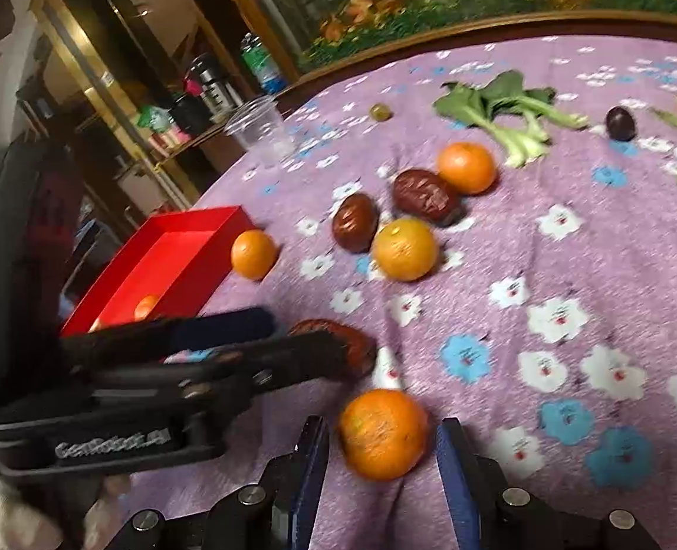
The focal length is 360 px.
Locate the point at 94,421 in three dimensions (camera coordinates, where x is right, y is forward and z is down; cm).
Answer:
(-6.7, 7.5, 3.5)

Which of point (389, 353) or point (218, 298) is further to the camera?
point (218, 298)

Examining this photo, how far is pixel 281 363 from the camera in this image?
0.401 ft

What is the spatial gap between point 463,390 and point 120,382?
123 millimetres

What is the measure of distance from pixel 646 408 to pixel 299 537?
0.395 ft

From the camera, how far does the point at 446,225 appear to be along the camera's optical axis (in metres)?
0.207

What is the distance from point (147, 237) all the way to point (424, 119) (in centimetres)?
38.2

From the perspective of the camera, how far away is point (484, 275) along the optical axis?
0.552 ft

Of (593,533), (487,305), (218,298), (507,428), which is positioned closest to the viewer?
(593,533)

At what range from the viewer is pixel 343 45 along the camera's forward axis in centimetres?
125.1

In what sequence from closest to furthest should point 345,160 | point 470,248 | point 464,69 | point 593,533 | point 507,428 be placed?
point 593,533
point 507,428
point 470,248
point 345,160
point 464,69

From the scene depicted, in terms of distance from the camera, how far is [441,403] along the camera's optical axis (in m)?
0.131

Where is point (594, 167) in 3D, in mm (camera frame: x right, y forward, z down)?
(160, 184, -77)

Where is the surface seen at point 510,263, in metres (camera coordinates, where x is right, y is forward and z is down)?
(0.084, 0.165, -0.008)

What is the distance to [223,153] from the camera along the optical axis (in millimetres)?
1690

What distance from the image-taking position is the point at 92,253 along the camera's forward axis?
10.672 ft

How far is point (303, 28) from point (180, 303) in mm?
1484

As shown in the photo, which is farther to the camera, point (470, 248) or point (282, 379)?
point (470, 248)

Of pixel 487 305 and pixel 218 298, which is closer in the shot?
pixel 487 305

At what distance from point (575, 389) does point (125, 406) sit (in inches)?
5.76

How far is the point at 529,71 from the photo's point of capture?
0.361 meters

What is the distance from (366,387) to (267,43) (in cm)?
159.5

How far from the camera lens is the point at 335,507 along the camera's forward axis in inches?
4.67
